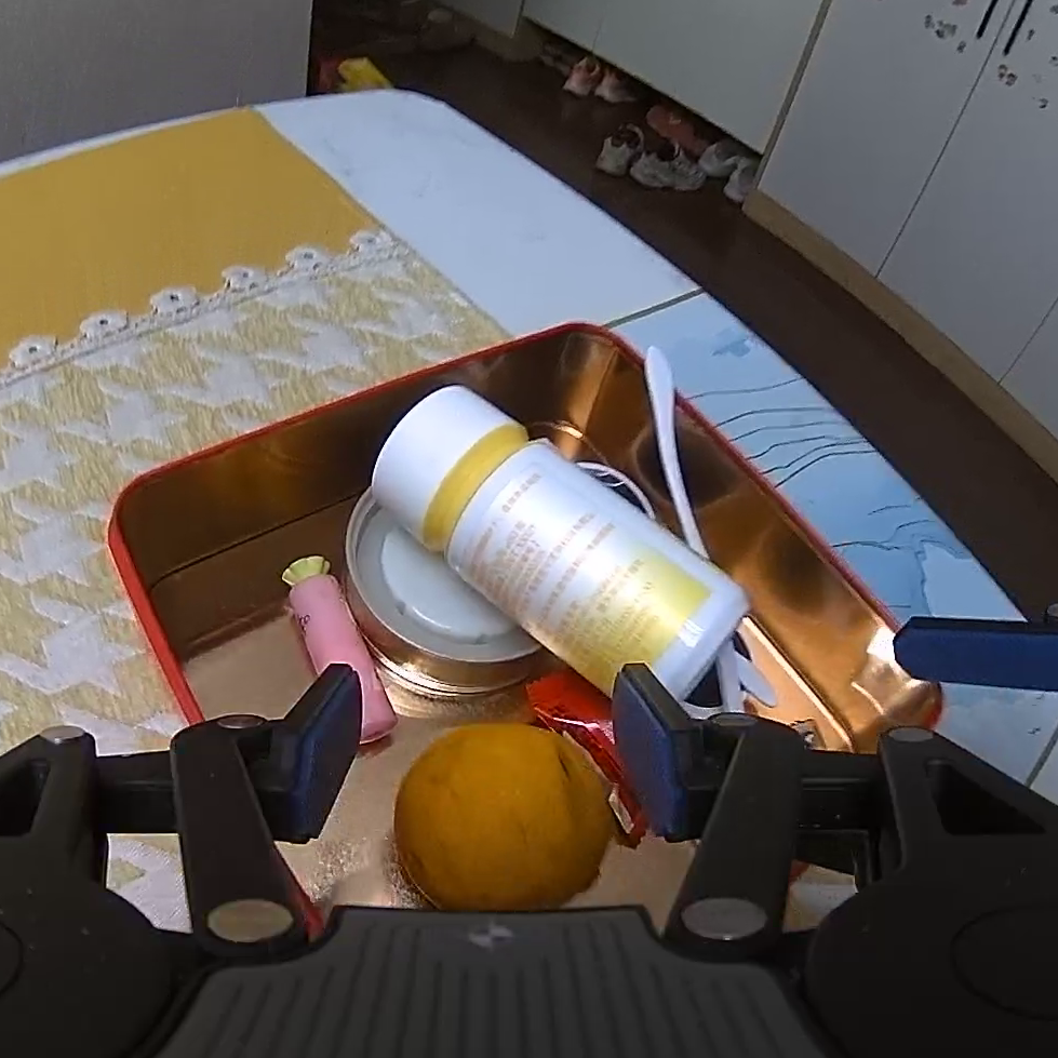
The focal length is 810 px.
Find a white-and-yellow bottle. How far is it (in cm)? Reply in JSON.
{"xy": [561, 547], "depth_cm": 20.5}
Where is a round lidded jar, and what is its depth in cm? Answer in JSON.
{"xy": [404, 594], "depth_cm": 24.0}
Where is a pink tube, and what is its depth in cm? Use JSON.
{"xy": [333, 642], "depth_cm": 23.1}
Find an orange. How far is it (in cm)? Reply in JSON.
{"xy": [496, 816], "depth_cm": 17.4}
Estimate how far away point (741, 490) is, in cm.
25.9
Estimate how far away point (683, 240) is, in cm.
186.0
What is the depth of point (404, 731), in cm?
23.8
